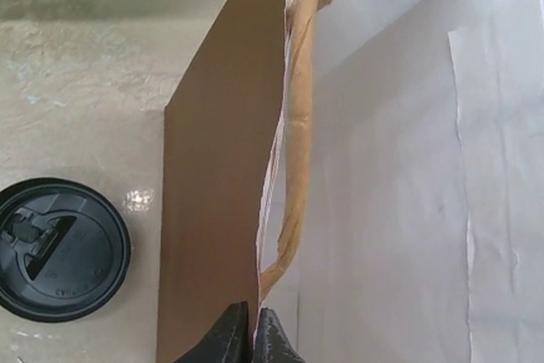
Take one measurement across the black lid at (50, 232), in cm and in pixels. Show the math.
Real size ≈ 9.2 cm
Edges: (50, 179), (50, 321)
Size in the image = 321 - 179 = 142 px
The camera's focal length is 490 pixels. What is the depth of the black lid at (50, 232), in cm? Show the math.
Depth = focal length * real size / size in the image = 490 * 9.2 / 142 = 31.7 cm
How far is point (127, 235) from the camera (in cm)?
33.1
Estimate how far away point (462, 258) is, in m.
0.23
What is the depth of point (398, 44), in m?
0.27
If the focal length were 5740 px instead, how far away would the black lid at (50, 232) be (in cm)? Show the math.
Depth = focal length * real size / size in the image = 5740 * 9.2 / 142 = 371.9 cm
